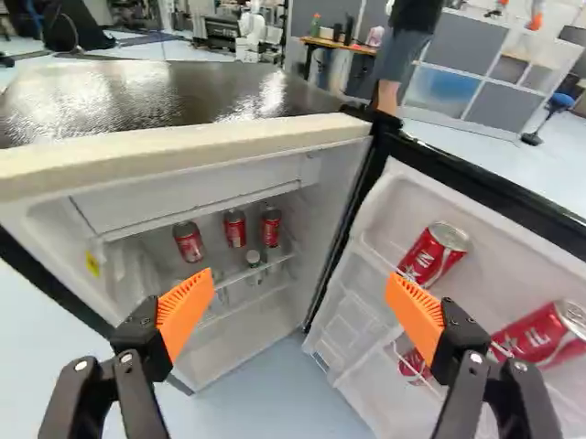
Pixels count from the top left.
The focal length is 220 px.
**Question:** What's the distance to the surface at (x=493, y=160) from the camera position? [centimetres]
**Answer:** 252.3

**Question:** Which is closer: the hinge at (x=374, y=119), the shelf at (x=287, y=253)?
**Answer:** hinge

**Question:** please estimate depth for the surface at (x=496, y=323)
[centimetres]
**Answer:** 29.8

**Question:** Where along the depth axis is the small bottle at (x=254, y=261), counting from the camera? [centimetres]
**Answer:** 64.9

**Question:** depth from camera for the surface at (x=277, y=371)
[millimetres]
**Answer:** 749

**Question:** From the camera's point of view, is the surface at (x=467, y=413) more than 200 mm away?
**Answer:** No.

